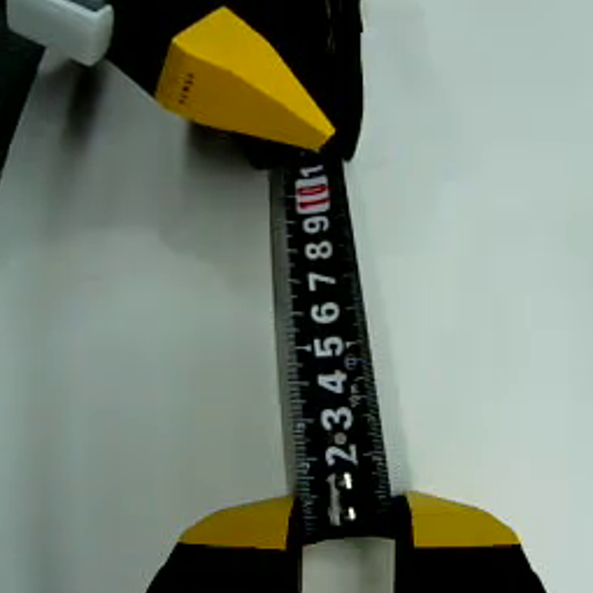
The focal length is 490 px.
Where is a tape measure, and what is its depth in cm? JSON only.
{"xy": [340, 480], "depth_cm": 10.6}
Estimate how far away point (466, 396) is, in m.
0.137
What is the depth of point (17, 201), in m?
0.175
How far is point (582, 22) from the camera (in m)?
0.205
